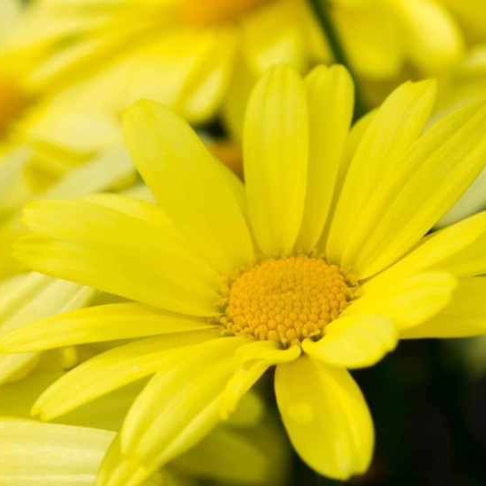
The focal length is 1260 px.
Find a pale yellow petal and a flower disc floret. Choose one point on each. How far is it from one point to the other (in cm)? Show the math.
Pale yellow petal: pixel (98, 327), depth ~ 12.3 cm
Flower disc floret: pixel (285, 299), depth ~ 13.0 cm
Difference in the image plane ~ 1.9 cm
Depth difference = 13.0 - 12.3 = 0.7 cm
Total distance = sqrt(difference in the image plane**2 + depth difference**2) = sqrt(1.9**2 + 0.7**2) = 2.0 cm
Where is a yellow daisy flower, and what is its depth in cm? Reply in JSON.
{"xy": [282, 266], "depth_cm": 13.6}
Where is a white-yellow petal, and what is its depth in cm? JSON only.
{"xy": [116, 370], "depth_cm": 12.1}
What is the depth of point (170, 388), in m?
0.116
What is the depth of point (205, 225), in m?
0.136
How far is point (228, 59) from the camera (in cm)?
18.5
